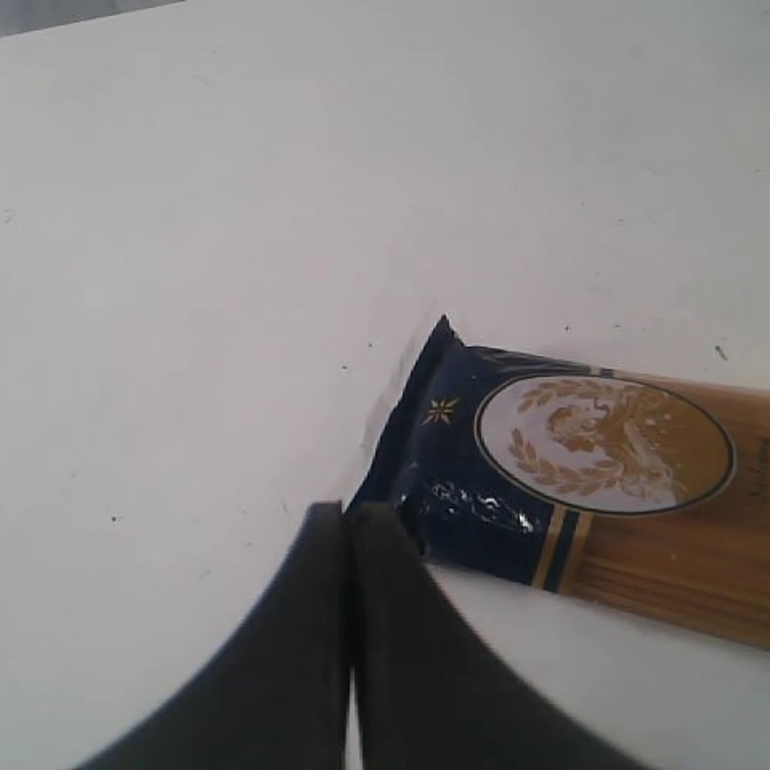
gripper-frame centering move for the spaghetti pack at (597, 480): 0.07 meters right; 0.04 meters down
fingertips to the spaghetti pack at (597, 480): 0.13 meters
